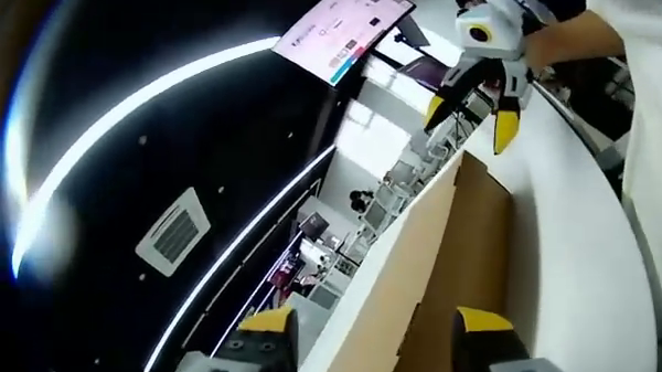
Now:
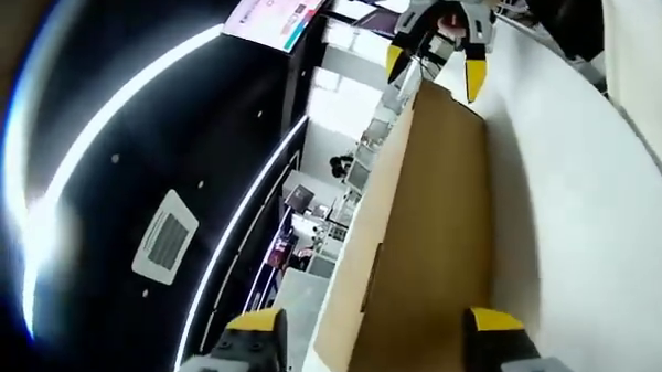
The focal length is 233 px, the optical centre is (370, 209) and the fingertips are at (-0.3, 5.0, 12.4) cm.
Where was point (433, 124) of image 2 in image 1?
[469, 197]
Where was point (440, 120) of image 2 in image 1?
[476, 195]
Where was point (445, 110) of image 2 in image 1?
[481, 186]
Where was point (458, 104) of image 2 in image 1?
[492, 179]
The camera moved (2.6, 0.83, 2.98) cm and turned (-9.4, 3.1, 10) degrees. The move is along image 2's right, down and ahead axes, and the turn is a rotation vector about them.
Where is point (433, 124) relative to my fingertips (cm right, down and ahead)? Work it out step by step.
In image 1: (469, 197)
Lens distortion: too large to triangulate
Depth by eye ≈ 19.9 cm
Right of the camera ≈ 5.8 cm
Down from the camera ≈ -7.9 cm
From the fingertips = (right, down, depth) − fingertips = (5.8, -7.9, 19.9) − (-0.3, 5.0, 12.4) = (6.1, -12.9, 7.5) cm
Between the fingers? no
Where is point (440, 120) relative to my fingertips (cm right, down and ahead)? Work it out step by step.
In image 1: (476, 195)
Lens distortion: too large to triangulate
Depth by eye ≈ 20.7 cm
Right of the camera ≈ 6.8 cm
Down from the camera ≈ -8.6 cm
From the fingertips = (right, down, depth) − fingertips = (6.8, -8.6, 20.7) − (-0.3, 5.0, 12.4) = (7.1, -13.6, 8.3) cm
Between the fingers? no
